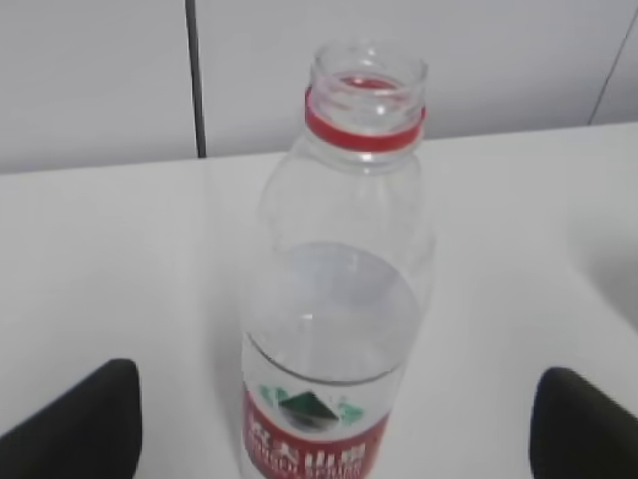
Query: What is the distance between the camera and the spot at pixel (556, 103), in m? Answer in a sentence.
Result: Relative to the camera, the spot at pixel (556, 103) sits at a depth of 0.534 m.
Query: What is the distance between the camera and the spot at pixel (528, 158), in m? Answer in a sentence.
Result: Relative to the camera, the spot at pixel (528, 158) sits at a depth of 0.496 m.
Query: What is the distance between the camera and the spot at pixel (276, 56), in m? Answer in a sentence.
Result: Relative to the camera, the spot at pixel (276, 56) sits at a depth of 0.431 m.
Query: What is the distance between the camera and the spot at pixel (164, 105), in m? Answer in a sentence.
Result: Relative to the camera, the spot at pixel (164, 105) sits at a depth of 0.435 m.
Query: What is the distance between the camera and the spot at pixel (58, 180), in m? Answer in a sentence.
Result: Relative to the camera, the spot at pixel (58, 180) sits at a depth of 0.428 m.
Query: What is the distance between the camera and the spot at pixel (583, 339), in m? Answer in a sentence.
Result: Relative to the camera, the spot at pixel (583, 339) sits at a depth of 0.353 m.
